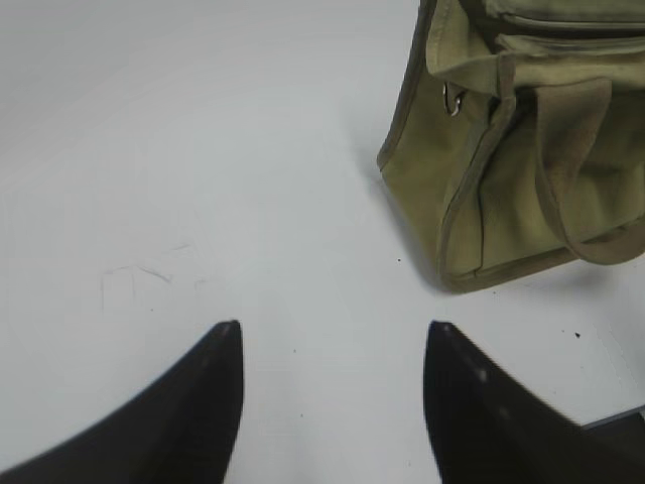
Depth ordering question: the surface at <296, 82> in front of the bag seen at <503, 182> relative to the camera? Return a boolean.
false
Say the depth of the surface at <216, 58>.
56.4 centimeters
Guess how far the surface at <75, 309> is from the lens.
34.0 centimeters
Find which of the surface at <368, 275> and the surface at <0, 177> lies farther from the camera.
the surface at <0, 177>
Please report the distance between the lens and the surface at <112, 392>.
30.1 centimeters
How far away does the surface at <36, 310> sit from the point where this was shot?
34.0 centimeters
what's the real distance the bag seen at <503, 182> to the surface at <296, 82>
30.2 centimeters
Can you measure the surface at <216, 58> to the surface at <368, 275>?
34.3 centimeters
